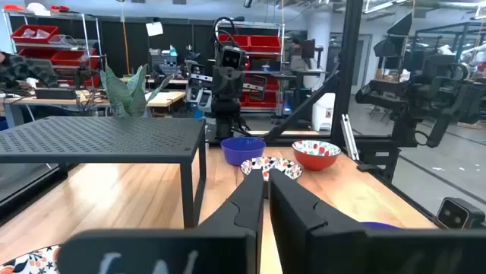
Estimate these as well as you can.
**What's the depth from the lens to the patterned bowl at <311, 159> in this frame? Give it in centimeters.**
Roughly 58.9 cm from the viewpoint.

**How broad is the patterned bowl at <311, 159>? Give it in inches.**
3.9 in wide.

